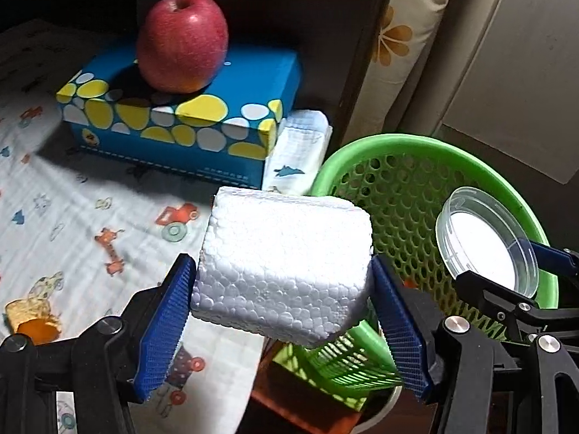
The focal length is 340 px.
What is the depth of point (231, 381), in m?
0.207
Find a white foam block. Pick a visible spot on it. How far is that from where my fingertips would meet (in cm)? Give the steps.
Where the fingertips would meet: pixel (279, 262), depth ≈ 13.1 cm
White foam block: pixel (282, 265), depth ≈ 10.8 cm
Forward = object depth − fingertip depth = 10.8 − 13.1 = -2.3 cm
Right of the fingertips ≈ 0.1 cm
Down from the fingertips ≈ -0.5 cm
Distance = √(forward² + right² + down²) = √((-2.3)² + 0.1² + (-0.5)²) = 2.4 cm
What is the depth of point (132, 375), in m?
0.061
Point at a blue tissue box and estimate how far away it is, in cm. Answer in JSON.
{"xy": [217, 133], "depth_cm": 27.2}
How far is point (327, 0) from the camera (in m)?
0.325
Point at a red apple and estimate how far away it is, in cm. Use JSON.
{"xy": [184, 33], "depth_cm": 24.3}
